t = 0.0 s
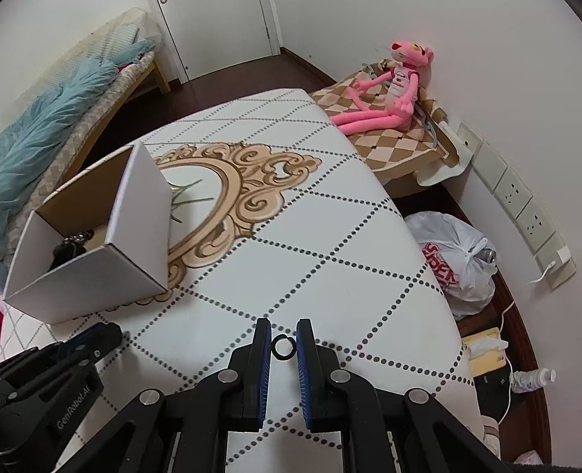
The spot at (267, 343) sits 3.7 inches from the camera.
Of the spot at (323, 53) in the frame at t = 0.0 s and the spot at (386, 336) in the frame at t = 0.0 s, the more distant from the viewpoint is the spot at (323, 53) in the frame at t = 0.0 s.
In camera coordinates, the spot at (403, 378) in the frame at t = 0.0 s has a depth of 4.8 inches.
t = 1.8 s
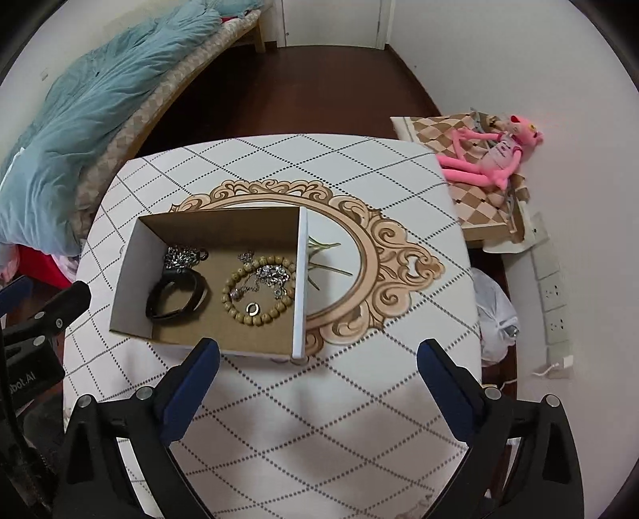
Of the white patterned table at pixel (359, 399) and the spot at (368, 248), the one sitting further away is the spot at (368, 248).
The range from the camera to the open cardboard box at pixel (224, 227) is 8.7 inches.
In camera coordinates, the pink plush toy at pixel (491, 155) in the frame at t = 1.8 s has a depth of 20.0 inches.
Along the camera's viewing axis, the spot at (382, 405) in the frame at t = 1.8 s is 8.0 inches out.
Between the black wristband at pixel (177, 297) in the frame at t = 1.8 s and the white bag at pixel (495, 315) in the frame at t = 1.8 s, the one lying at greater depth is the white bag.
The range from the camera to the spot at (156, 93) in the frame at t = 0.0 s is 72.2 inches.
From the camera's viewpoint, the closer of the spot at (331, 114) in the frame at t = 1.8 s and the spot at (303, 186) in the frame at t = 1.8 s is the spot at (303, 186) in the frame at t = 1.8 s.
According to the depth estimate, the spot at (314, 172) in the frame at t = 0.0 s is 9.0 inches from the camera.
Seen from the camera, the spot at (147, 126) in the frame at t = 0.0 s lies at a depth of 56.0 inches.
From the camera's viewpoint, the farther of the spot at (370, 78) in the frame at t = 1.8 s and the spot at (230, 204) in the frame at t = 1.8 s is the spot at (370, 78) in the frame at t = 1.8 s.
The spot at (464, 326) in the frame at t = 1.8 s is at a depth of 8.9 inches.
